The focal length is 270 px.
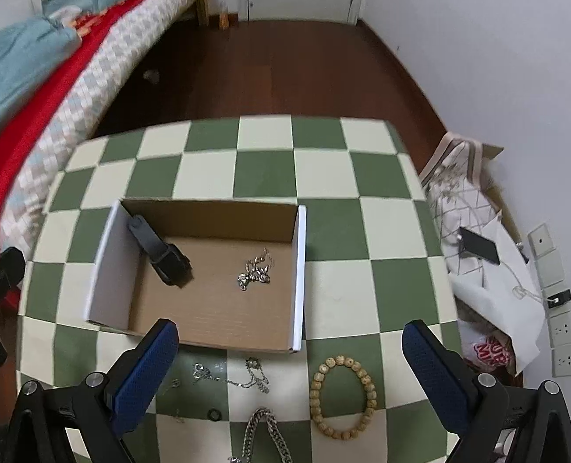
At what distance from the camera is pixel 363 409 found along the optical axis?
211 mm

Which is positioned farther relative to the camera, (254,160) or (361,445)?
(254,160)

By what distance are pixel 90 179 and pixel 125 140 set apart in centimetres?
8.4

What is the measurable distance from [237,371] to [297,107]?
3.539 ft

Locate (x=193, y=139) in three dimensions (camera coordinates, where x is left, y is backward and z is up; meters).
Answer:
(0.131, -0.356, 0.132)

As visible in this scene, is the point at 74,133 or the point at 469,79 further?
the point at 469,79

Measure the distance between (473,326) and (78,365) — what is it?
0.797 metres

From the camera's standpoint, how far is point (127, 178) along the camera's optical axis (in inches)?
12.72

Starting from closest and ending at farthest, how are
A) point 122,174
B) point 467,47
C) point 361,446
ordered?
point 361,446 < point 122,174 < point 467,47

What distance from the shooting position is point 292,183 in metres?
0.325

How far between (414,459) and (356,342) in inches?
6.13

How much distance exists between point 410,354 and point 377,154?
1.048 ft

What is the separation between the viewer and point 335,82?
1195mm

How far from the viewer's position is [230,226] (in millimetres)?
260

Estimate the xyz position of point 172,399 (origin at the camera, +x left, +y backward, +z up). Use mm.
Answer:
(111, -207, -161)

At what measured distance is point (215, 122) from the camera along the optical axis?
37.3 cm

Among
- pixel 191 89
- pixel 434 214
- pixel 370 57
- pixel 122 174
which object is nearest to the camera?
pixel 122 174

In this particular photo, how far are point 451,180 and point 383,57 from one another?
126.2 cm

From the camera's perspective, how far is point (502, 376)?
1.844 feet

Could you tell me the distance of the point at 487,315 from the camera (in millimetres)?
457

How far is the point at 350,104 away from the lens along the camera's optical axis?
111.0cm

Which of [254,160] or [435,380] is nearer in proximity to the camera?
[435,380]

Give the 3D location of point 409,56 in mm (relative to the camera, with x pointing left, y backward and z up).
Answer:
(-669, -1142, 975)
